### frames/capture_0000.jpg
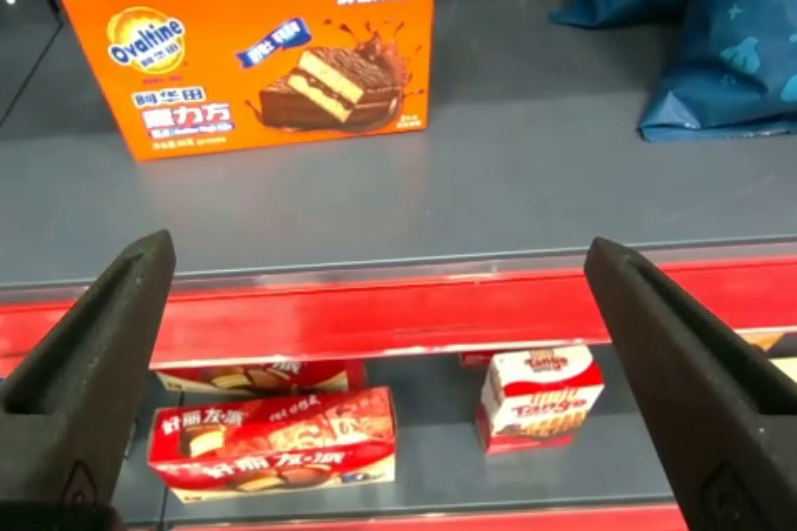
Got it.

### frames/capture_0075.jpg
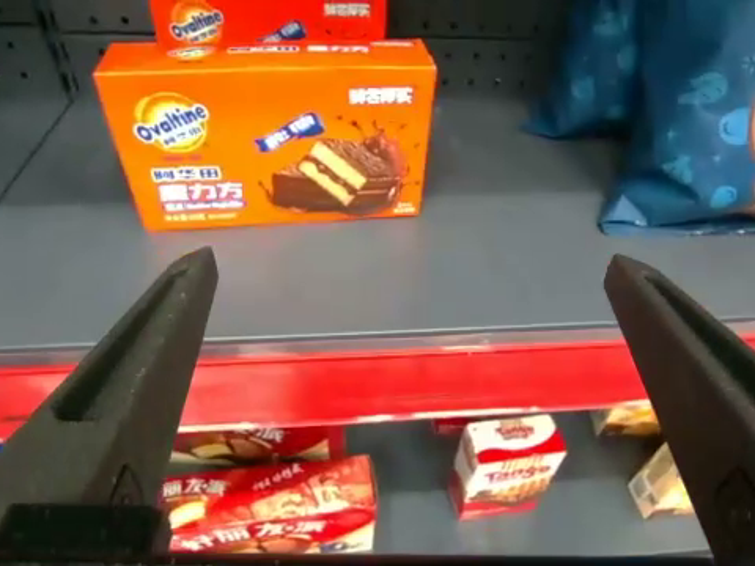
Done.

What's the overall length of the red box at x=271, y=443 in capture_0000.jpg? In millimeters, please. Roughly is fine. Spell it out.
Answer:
two hundred forty millimetres
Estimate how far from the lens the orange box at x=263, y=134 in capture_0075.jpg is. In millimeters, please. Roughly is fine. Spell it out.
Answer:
two hundred eighty-eight millimetres
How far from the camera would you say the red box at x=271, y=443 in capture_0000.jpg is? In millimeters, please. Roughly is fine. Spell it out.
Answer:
five hundred twenty-five millimetres
